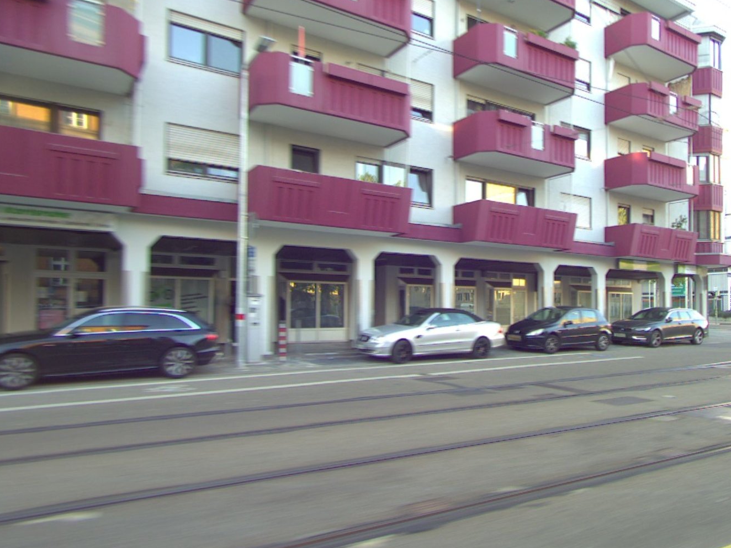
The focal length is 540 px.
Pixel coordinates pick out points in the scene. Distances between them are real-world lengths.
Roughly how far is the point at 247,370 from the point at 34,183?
568 centimetres

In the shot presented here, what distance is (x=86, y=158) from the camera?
39.2ft

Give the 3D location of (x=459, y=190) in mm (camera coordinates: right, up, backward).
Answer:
(3281, 2782, -18786)

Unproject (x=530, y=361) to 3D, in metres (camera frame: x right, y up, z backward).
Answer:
(4.24, -2.15, -13.60)

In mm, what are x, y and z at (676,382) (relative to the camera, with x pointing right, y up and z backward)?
(5899, -1979, -9906)

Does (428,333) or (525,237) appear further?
(525,237)

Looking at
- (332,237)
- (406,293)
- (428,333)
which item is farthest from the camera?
(406,293)

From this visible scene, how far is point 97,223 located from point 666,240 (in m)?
21.5

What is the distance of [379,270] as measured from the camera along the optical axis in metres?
22.0

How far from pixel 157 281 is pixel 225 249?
8.02 ft

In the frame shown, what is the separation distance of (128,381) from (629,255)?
802 inches

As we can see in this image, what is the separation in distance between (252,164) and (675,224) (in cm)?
2022

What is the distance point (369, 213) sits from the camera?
15458 millimetres

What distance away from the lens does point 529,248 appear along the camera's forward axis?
20391mm

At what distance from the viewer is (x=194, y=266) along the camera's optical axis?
18236 millimetres

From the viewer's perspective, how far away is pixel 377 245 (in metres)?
17.1

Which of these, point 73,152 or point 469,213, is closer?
point 73,152

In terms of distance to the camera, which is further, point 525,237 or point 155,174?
point 525,237

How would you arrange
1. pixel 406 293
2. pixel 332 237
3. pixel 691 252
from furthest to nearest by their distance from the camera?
1. pixel 691 252
2. pixel 406 293
3. pixel 332 237

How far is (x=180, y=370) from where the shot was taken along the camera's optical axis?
462 inches

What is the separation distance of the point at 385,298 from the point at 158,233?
991 centimetres

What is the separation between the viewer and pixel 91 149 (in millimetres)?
11951

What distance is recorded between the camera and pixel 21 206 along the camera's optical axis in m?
12.4
